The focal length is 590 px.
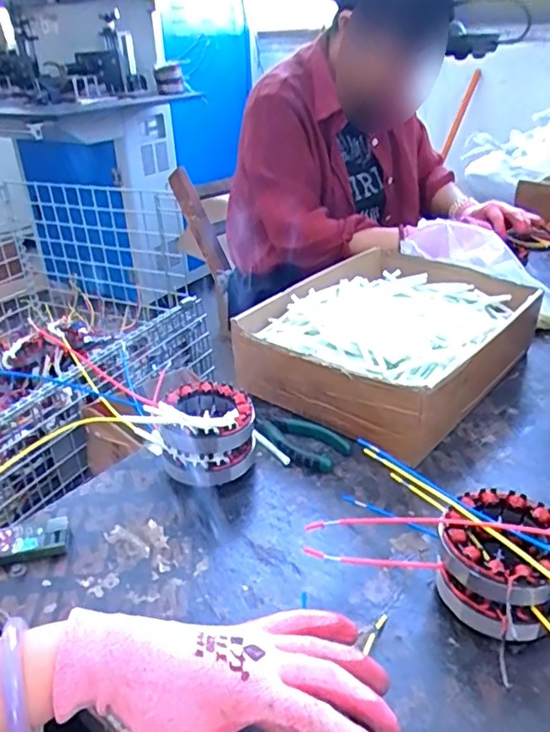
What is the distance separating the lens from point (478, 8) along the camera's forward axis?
3.197ft

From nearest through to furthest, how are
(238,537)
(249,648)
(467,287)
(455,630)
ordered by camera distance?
(249,648)
(455,630)
(238,537)
(467,287)

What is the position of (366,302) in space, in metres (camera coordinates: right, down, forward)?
(0.113, -0.079, 0.726)

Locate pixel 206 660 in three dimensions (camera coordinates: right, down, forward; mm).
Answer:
(-36, 155, 310)

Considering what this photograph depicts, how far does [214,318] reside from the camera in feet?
4.805

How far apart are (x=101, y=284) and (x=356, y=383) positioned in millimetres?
1251

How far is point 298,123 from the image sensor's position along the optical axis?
3.178 ft

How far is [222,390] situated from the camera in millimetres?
570

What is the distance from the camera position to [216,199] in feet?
4.222

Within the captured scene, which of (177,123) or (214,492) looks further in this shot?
(177,123)

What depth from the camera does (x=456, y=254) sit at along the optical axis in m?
0.802

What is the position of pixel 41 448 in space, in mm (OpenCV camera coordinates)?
(-438, 155, 1110)

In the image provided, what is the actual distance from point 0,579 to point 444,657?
0.338 m

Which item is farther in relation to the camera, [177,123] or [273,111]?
[177,123]

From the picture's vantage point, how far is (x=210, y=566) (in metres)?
0.467

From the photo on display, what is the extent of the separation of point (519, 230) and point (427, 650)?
81.5 cm

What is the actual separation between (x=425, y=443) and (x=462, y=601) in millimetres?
181

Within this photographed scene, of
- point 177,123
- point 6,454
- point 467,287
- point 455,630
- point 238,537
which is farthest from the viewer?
point 177,123

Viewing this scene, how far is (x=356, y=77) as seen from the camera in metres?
1.014

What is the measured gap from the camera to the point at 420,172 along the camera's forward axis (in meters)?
1.169

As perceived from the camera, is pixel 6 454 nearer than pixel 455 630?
No

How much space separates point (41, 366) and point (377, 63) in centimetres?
93.9

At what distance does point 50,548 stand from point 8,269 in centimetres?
139.2
